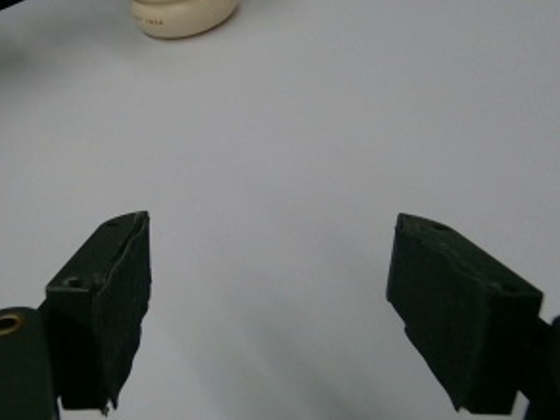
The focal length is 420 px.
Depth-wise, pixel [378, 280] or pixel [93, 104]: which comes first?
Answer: Pixel [378, 280]
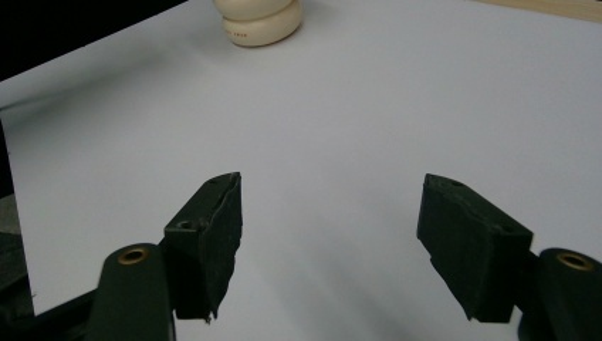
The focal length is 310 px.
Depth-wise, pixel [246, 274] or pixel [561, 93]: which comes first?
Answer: Pixel [246, 274]
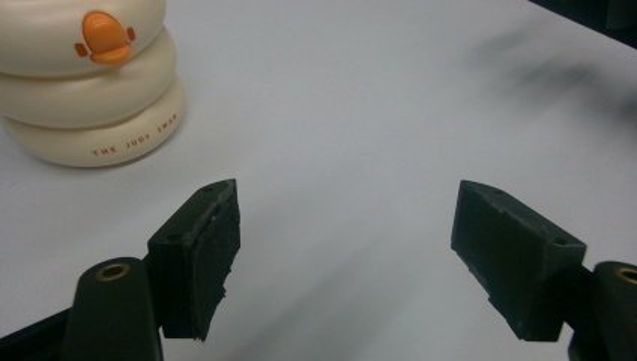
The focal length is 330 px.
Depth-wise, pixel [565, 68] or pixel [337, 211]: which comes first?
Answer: Pixel [337, 211]
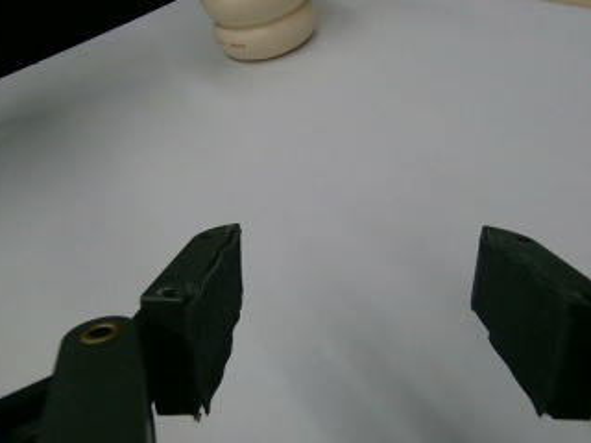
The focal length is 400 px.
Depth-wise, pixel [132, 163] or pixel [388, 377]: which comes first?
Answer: Pixel [388, 377]
